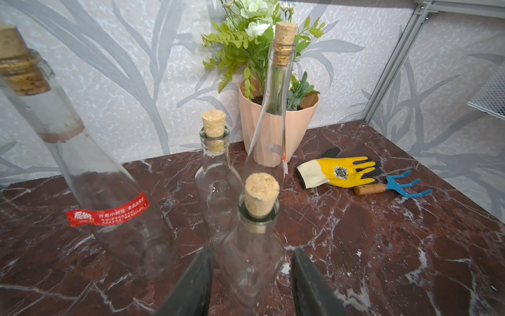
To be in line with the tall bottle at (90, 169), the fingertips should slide 6in left.
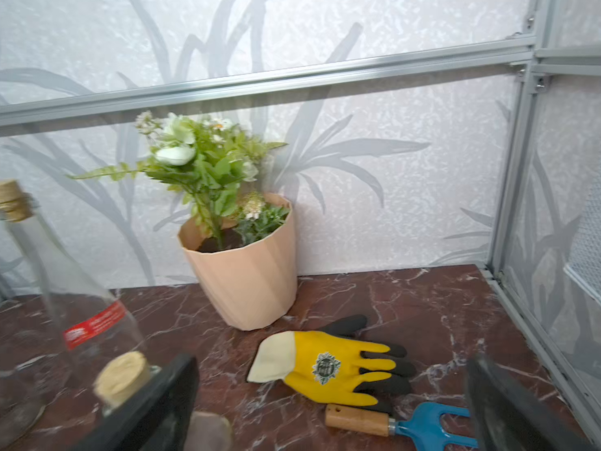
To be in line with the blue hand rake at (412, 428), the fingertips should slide 4in right.
